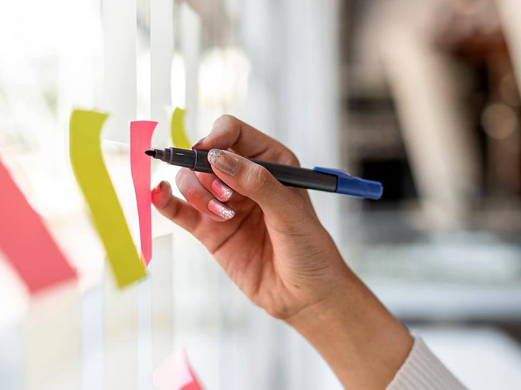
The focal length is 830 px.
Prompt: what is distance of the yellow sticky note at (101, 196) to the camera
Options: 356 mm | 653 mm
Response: 356 mm

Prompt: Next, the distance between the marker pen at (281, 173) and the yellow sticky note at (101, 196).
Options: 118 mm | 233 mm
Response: 118 mm

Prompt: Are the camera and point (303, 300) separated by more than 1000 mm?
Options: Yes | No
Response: No

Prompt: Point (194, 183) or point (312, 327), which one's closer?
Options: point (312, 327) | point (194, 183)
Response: point (194, 183)

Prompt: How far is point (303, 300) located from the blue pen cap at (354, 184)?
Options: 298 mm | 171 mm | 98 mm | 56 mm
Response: 98 mm

